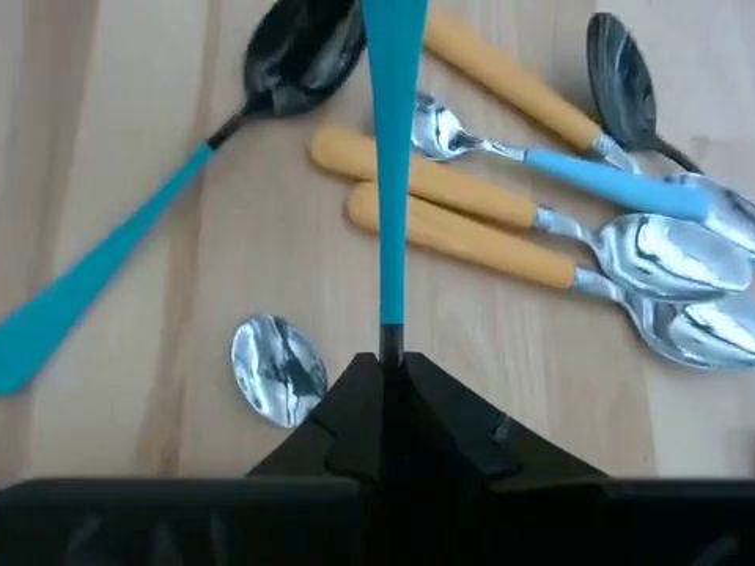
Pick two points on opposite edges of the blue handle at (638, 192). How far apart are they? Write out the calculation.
Actual size ≈ 8.4 cm
Edges: (527, 162), (708, 211)
Size in the image = sqrt((708 - 527)^2 + (211 - 162)^2) = 188 px
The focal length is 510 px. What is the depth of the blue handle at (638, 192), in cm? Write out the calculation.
Distance from the camera = focal length * actual size / size in the image = 510 * 8.4 / 188 = 22.8 cm
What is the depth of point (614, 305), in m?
0.22
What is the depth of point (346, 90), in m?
0.21
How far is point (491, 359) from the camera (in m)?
0.20
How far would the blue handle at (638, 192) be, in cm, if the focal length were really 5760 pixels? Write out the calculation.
Distance from the camera = focal length * actual size / size in the image = 5760 * 8.4 / 188 = 257.4 cm
